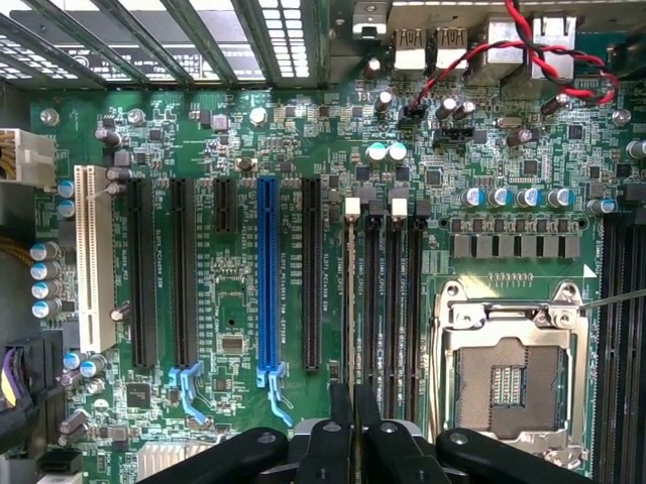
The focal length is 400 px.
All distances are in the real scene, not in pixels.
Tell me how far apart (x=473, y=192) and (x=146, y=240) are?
6.17 inches

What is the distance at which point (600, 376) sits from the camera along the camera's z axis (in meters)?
0.194

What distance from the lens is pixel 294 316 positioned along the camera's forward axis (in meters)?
0.196

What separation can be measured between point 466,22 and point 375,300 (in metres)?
0.128

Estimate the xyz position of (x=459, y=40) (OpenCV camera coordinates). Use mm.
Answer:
(59, -89, 170)

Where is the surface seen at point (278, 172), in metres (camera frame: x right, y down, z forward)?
(-0.021, -0.036, 0.192)

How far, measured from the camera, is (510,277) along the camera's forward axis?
0.193m

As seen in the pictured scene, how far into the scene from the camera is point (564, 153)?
18.9 cm

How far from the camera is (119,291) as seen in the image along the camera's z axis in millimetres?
194

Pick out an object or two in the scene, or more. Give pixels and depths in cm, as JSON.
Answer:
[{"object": "motherboard", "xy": [233, 304], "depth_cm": 19.6}]

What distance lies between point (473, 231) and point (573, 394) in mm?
95

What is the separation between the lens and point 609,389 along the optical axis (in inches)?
7.63

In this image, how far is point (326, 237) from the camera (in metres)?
0.193

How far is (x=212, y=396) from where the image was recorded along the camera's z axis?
199 millimetres

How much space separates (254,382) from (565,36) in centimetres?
20.4
